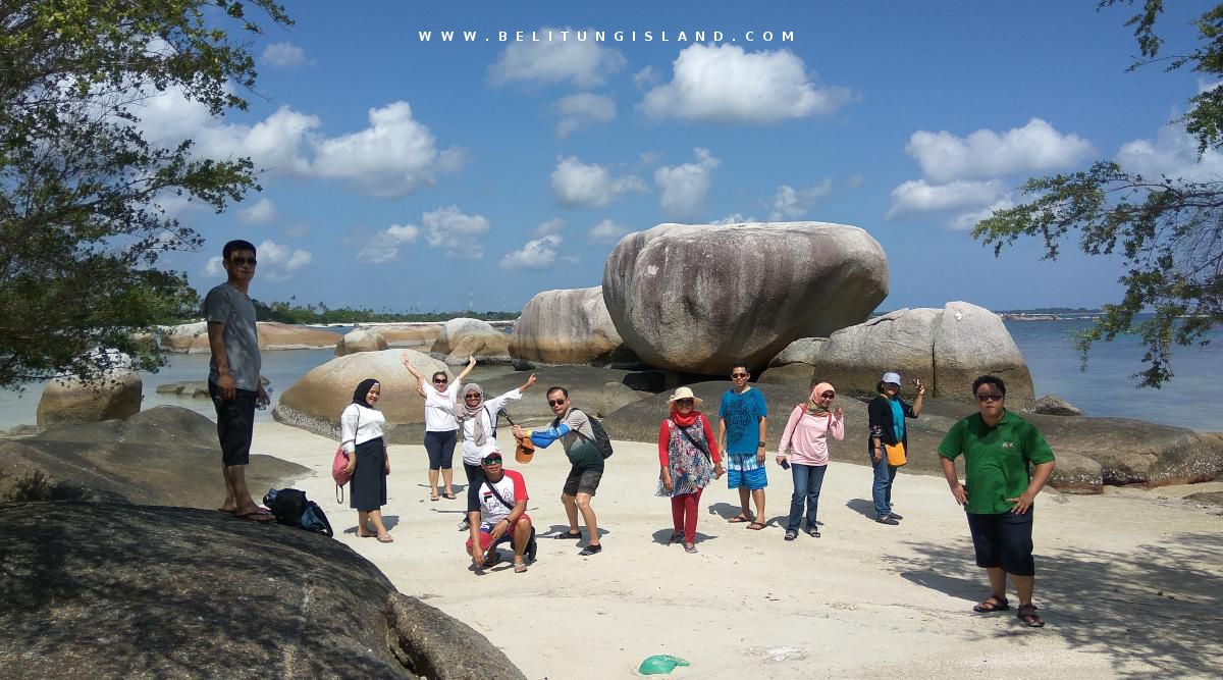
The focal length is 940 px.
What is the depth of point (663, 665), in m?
5.434
